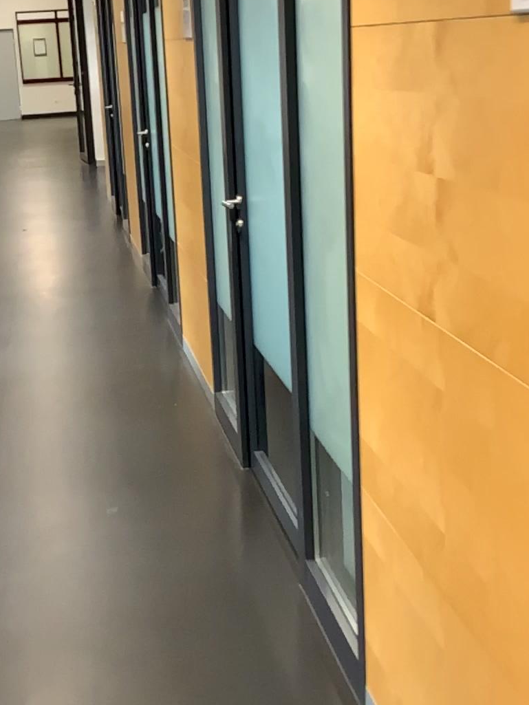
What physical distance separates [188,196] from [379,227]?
263 centimetres

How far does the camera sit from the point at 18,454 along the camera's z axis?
4.28m

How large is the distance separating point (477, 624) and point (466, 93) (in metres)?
0.85

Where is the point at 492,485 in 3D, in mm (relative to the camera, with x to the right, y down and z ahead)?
(346, 201, 1708)

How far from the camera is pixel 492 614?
5.78 feet

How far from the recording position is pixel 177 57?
14.5 feet

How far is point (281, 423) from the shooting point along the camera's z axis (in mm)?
3738

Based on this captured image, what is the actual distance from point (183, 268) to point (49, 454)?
3.71 ft

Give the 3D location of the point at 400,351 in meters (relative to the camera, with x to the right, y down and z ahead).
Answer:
(0.25, 0.00, 2.08)

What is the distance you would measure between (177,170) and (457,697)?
10.2ft

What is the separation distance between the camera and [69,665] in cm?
284

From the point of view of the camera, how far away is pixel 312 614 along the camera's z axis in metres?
3.02

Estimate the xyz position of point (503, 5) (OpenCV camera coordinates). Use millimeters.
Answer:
(317, -462, 1465)

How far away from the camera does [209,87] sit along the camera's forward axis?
4317 millimetres

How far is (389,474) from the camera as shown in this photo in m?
2.22

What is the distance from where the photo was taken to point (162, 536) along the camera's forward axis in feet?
11.6
